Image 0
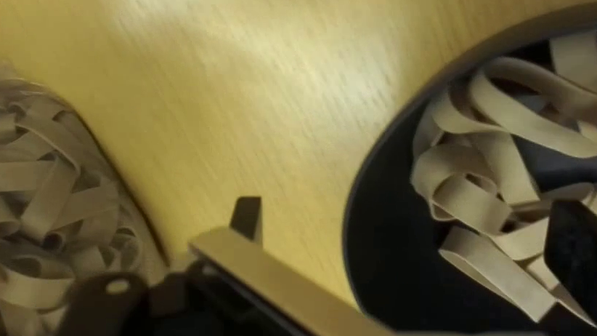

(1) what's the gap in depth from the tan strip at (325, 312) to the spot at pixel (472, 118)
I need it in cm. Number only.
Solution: 8.9
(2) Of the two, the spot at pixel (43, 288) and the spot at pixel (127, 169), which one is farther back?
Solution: spot at pixel (127, 169)
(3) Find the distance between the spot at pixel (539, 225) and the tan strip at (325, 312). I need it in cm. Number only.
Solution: 14.6
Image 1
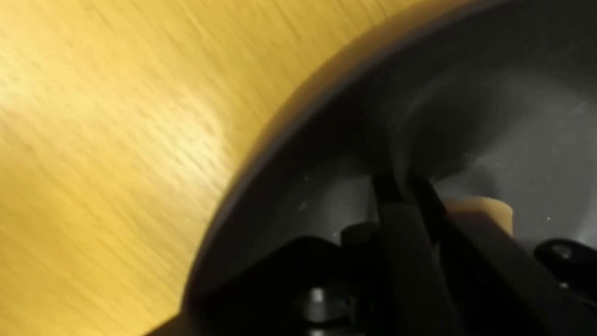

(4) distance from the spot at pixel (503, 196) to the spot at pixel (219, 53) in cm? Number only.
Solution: 10.1
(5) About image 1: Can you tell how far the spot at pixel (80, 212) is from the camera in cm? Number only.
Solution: 17.2
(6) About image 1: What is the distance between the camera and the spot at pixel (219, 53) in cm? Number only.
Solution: 14.8
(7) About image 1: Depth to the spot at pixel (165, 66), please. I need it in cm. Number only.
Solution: 14.9
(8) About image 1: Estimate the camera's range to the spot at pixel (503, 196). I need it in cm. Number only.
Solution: 17.3
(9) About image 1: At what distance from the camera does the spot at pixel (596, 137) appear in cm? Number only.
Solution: 16.0
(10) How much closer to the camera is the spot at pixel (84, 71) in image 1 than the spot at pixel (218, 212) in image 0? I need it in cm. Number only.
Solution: 14.6
